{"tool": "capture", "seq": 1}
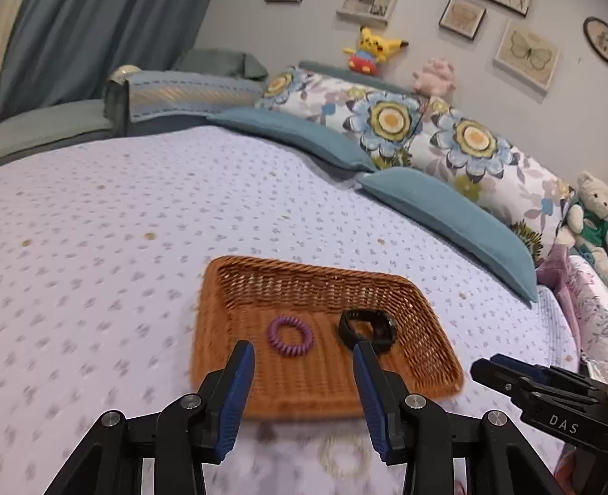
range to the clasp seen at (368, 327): 341 millimeters
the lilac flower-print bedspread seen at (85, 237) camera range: 343 millimeters
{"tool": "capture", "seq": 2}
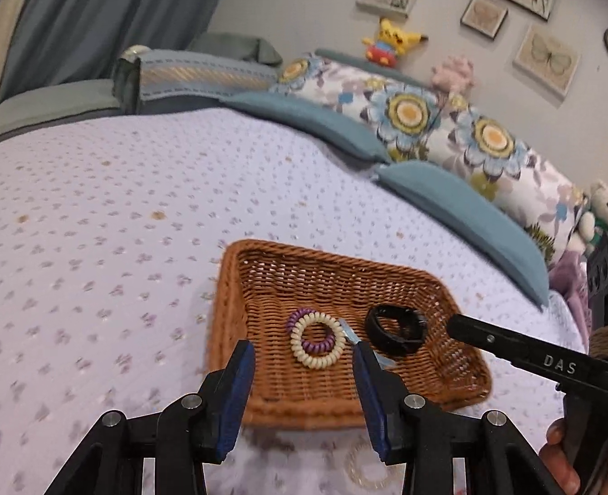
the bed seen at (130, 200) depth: 371 millimeters
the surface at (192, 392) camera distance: 197 millimeters
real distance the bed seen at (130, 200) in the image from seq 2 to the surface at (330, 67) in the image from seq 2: 1041 millimeters
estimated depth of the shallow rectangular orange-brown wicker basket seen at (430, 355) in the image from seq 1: 310 millimeters
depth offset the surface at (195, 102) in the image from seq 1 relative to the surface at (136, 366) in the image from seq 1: 747 millimeters
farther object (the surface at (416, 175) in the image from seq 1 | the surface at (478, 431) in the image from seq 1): The surface at (416, 175) in the image from seq 1
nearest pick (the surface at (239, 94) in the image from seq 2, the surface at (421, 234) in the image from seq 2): The surface at (421, 234) in the image from seq 2
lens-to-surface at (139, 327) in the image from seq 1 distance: 264 millimeters
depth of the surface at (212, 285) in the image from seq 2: 308 millimeters
